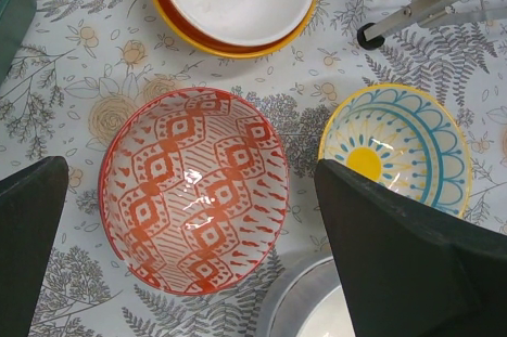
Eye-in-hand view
The red-patterned bowl: how wide?
A: 16.6 cm
B: 11.4 cm
B: 11.4 cm
Find the depth of the red-patterned bowl.
A: 125.3 cm
B: 28.9 cm
C: 13.9 cm
D: 60.2 cm
B: 28.9 cm
